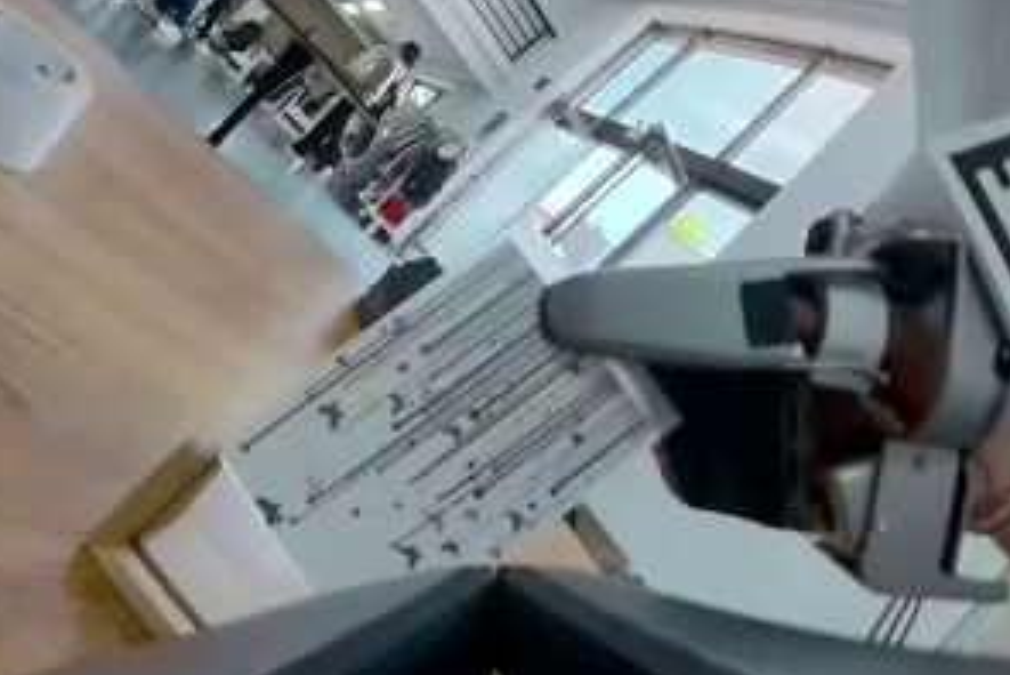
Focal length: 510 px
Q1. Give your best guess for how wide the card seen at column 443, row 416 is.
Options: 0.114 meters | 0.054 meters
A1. 0.114 meters

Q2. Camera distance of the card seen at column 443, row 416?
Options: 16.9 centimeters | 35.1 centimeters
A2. 16.9 centimeters

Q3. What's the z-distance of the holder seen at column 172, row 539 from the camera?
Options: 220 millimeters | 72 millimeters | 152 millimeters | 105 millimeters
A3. 152 millimeters

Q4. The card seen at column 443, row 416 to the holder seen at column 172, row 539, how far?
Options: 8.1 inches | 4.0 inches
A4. 4.0 inches

